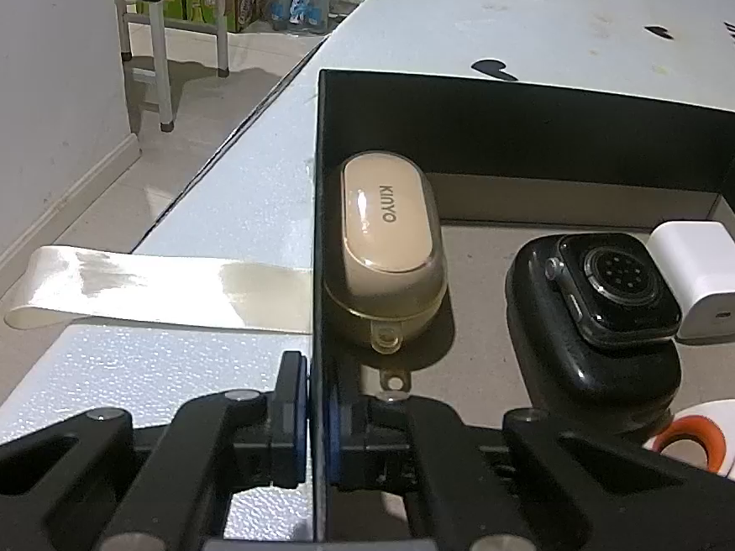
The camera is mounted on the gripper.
Question: Suppose the arm on whichever side of the frame is closer handles the small white adapter at (711, 281). Is that the right-side arm?
Answer: yes

Question: A hand reaching in from which edge of the photo is less likely to knock the small white adapter at (711, 281), right or left?
Answer: left

